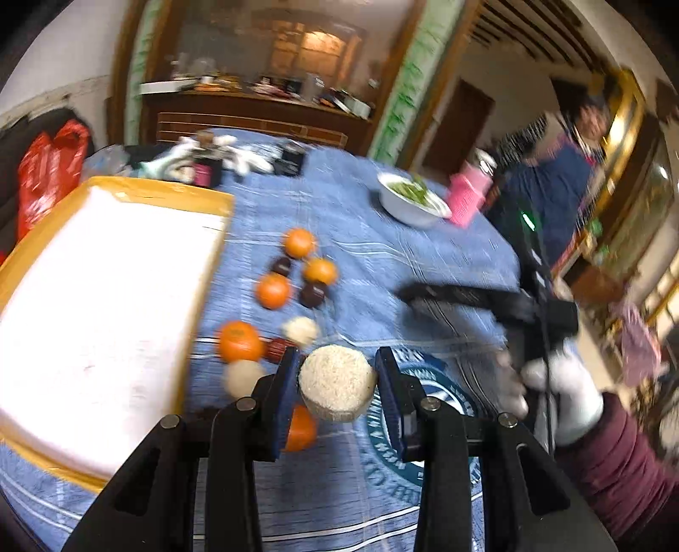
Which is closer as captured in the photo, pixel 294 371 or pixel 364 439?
pixel 294 371

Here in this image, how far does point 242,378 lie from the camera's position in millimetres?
153

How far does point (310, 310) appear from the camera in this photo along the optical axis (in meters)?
0.250

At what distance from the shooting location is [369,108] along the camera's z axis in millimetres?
1029

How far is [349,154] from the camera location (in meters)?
0.660

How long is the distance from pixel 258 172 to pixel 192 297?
295 millimetres

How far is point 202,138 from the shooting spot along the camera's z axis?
30.5 centimetres

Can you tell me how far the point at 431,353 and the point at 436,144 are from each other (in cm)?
479.5

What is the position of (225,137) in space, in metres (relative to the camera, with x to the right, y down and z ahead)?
(-0.197, -0.259, 0.375)

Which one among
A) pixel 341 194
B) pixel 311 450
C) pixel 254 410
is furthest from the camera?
pixel 341 194

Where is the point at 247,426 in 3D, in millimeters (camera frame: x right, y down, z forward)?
(-28, 44, 69)

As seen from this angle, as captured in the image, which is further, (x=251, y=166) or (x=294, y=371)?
(x=251, y=166)

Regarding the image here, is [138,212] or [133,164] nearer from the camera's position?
[138,212]

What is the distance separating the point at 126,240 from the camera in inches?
8.81

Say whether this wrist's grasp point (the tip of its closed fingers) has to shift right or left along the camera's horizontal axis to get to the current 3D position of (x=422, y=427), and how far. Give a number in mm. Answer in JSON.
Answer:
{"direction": "right", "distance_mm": 27}

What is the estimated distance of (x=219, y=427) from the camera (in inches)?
2.58

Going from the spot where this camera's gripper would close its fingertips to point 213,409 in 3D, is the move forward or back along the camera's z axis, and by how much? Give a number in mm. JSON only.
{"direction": "forward", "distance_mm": 23}

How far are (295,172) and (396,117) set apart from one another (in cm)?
109.2

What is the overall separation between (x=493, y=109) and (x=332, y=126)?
4.394m

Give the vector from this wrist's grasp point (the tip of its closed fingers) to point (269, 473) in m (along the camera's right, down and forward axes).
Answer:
(-0.045, 0.088, 0.004)

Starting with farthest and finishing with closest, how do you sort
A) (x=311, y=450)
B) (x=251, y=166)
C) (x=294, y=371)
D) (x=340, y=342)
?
(x=251, y=166)
(x=340, y=342)
(x=311, y=450)
(x=294, y=371)

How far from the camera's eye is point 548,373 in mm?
141

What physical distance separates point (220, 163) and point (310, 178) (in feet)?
0.629

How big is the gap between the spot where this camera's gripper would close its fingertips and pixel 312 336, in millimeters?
87

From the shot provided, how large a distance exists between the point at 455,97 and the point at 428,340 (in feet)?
16.080

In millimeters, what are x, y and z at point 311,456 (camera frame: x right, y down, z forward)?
(-19, 117, 151)

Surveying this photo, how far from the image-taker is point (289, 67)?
38.44 inches
